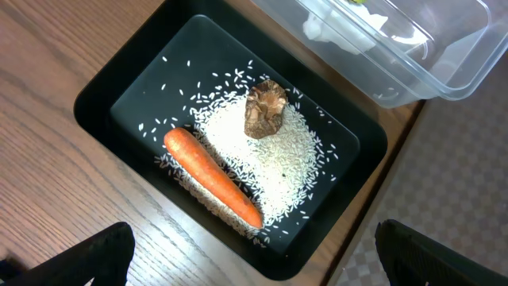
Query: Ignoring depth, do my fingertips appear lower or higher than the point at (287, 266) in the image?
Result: Higher
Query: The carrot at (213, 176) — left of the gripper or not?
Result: Yes
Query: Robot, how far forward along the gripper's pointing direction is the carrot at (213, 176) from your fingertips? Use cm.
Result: Approximately 15 centimetres
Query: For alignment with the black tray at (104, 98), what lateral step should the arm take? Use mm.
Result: Left: 160 millimetres
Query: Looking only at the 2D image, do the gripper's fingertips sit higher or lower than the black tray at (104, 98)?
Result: Lower
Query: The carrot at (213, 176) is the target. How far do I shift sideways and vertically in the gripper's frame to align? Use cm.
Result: Left: 4 centimetres, then down: 7 centimetres
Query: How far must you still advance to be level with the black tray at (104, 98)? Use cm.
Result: Approximately 19 centimetres
